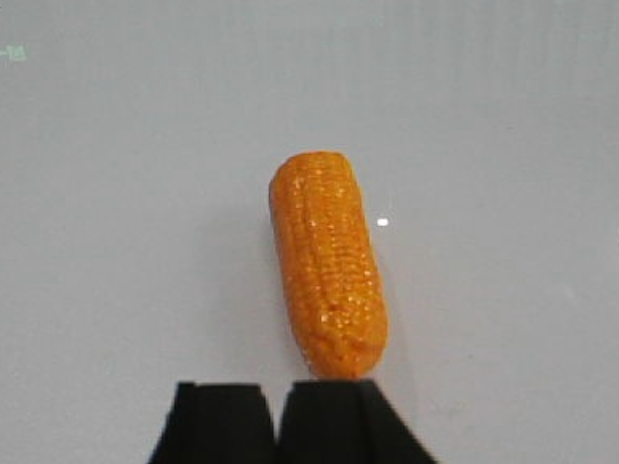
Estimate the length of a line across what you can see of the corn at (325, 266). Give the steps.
True span ≈ 3.8 cm
Edges: (282, 275), (373, 257)
Span in pixels = √((373 − 282)² + (275 − 257)²) = 93 px
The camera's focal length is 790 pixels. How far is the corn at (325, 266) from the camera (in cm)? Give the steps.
Distance from the camera = focal length × true span / span in pixels = 790 × 3.8 / 93 = 32.3 cm
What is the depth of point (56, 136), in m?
0.508
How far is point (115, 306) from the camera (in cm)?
36.8
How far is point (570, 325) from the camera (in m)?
0.334
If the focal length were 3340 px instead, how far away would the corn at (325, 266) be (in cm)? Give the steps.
Distance from the camera = focal length × true span / span in pixels = 3340 × 3.8 / 93 = 136.5 cm
